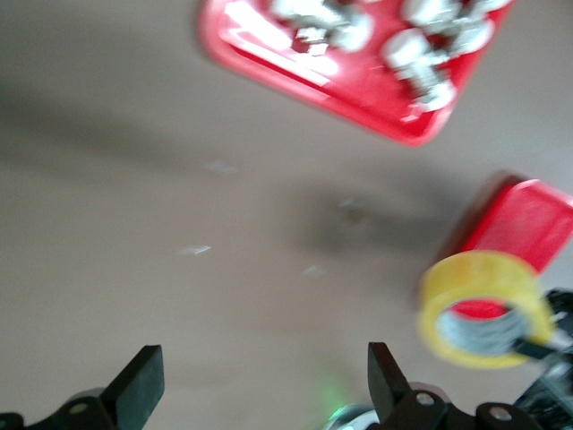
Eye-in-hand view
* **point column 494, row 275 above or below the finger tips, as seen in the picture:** above
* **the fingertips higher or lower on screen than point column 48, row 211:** lower
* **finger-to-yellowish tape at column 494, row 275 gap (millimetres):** 285
